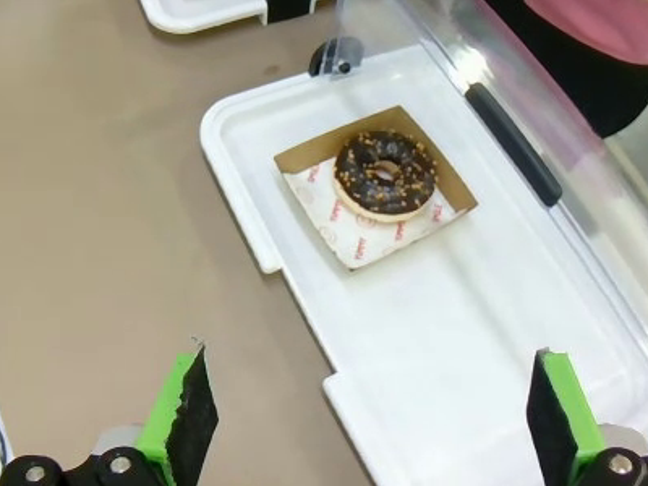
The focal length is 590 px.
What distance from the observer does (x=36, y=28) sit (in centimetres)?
59.7

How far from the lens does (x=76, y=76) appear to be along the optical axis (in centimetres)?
57.1

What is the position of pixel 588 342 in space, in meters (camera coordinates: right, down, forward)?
(0.243, 0.095, 0.499)

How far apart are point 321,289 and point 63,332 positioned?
0.729ft

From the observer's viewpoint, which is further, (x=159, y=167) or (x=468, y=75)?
(x=159, y=167)

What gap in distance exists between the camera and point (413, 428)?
0.447 meters

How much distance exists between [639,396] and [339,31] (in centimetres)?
44.0

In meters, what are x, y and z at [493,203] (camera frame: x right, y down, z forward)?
(0.164, -0.038, 0.551)

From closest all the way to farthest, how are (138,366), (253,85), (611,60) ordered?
(138,366), (253,85), (611,60)

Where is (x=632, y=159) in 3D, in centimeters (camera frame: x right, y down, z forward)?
(107.6, -28.1, 183.5)

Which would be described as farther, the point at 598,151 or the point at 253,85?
the point at 253,85

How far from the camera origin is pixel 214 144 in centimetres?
51.9

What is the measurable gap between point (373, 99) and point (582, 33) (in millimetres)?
315

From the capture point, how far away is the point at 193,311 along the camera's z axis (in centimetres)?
47.8

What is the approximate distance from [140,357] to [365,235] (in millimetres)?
218

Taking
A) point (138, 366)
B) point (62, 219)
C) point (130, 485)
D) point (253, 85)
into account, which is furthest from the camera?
point (253, 85)

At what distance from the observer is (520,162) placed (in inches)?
13.23

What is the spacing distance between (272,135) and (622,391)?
1.342 ft

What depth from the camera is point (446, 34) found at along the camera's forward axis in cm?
38.9

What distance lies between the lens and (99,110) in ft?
1.819

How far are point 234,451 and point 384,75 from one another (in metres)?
0.399

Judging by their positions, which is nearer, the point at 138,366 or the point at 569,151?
the point at 569,151

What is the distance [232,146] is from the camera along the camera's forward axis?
537mm
